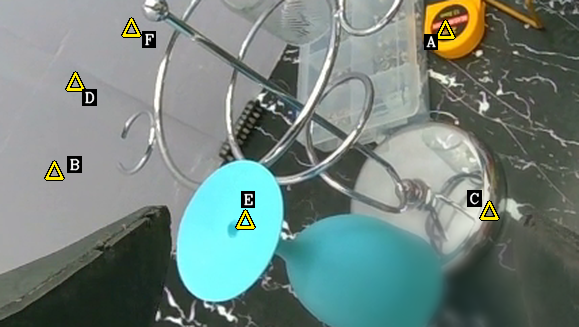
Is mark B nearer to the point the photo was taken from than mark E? No
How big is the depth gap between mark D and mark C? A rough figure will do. 13 centimetres behind.
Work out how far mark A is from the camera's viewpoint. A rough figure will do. 54 centimetres from the camera.
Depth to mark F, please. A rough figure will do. About 60 centimetres.
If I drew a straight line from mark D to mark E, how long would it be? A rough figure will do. Around 36 centimetres, point to point.
